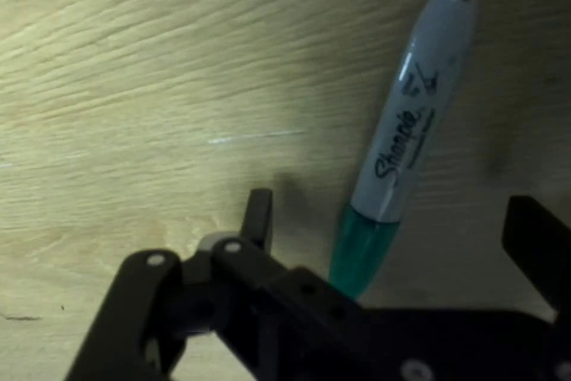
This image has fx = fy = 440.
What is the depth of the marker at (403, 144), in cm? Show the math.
Actual size ≈ 2.0 cm
Edge pixels: (375, 134), (427, 153)
Size in the image = √((427 - 375)² + (153 - 134)²) = 55 px
Distance = focal length · actual size / size in the image = 440 · 2.0 / 55 = 16.0 cm
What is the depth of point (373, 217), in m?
0.176
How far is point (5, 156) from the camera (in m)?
0.205
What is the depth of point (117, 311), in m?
0.091
